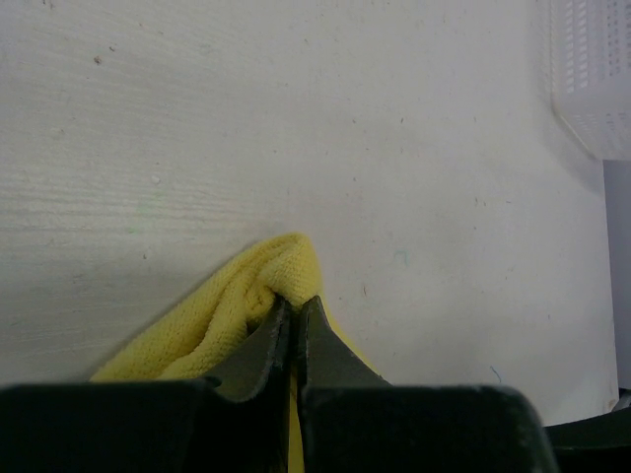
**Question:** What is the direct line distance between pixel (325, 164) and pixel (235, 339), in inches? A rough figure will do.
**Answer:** 4 inches.

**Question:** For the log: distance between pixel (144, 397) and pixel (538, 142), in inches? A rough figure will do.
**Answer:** 18 inches.

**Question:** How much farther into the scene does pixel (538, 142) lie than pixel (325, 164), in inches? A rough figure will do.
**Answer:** 8 inches.

